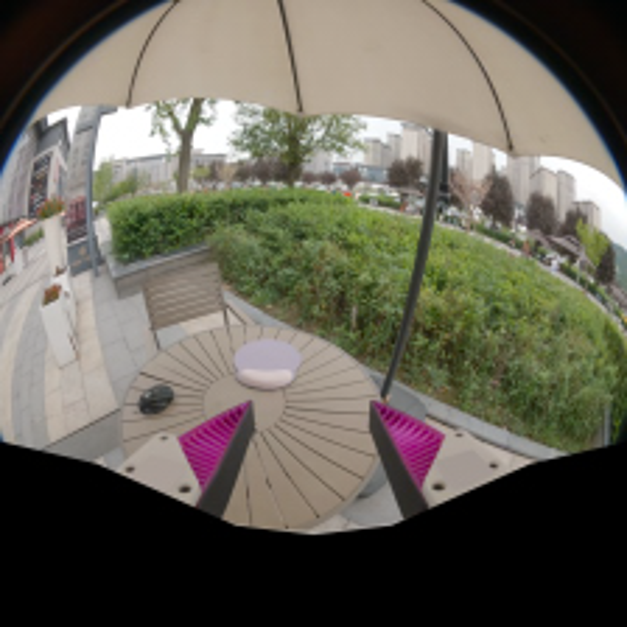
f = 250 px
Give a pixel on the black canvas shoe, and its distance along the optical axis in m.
no black canvas shoe in view

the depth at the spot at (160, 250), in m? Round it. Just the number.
3.1

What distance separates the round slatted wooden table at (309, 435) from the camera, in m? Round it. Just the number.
0.6

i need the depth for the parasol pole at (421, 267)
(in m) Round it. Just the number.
1.0

